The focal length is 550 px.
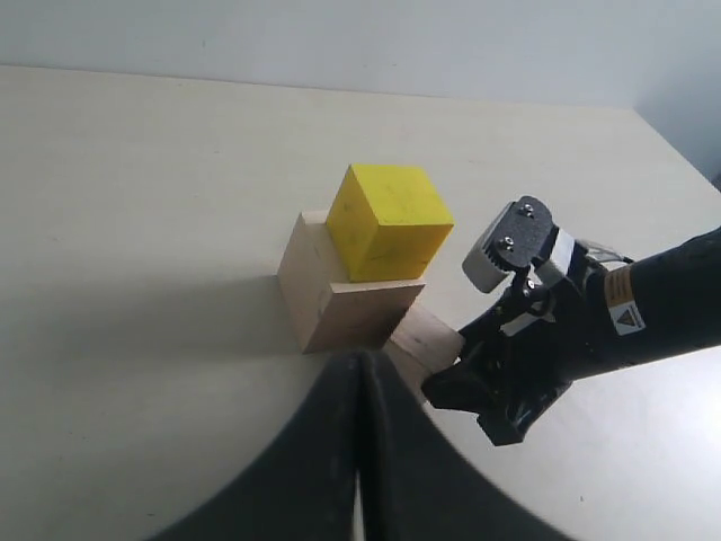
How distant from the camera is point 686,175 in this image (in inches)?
35.29

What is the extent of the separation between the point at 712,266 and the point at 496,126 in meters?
0.553

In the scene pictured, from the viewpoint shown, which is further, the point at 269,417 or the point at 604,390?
the point at 604,390

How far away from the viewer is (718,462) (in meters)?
0.500

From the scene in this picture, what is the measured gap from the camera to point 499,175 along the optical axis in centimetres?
70.7

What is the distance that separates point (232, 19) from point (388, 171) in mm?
317

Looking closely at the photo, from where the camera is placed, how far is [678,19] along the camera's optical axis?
0.870 meters

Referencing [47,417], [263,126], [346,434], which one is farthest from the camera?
[263,126]

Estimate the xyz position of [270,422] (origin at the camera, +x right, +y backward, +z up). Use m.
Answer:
(-0.060, -0.385, -0.122)

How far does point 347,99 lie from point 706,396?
1.687 ft

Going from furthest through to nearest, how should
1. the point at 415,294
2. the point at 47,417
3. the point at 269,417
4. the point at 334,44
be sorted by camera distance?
the point at 334,44, the point at 415,294, the point at 269,417, the point at 47,417

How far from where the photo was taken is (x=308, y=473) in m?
0.072

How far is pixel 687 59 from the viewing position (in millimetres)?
957

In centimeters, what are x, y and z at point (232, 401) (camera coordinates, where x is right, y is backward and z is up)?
(-8.7, -38.5, -10.8)

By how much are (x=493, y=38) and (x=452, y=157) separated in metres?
0.188

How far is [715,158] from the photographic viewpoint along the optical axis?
1.298m

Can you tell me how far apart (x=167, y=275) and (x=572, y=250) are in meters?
0.298

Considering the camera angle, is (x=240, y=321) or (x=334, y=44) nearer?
(x=240, y=321)

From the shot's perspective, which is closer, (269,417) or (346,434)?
(346,434)

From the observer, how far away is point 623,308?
30.4 centimetres

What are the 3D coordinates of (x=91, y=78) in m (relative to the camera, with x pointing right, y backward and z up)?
(-0.270, -0.567, 0.169)

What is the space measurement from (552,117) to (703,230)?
0.269 metres

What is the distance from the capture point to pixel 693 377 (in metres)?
0.568
